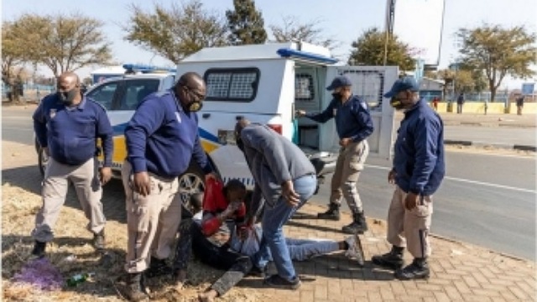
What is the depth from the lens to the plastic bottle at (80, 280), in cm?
330.5
